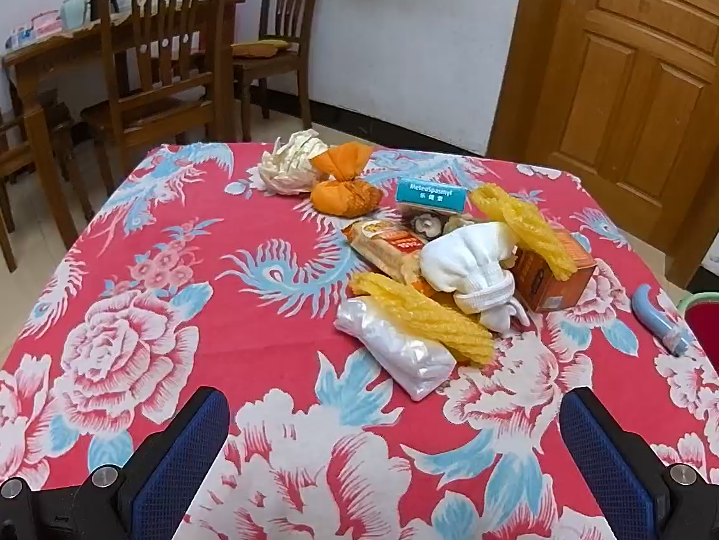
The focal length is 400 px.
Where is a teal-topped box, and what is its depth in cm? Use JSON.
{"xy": [412, 191], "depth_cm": 27.6}
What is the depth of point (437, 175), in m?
0.44
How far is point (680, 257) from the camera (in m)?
1.24
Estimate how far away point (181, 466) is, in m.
0.07
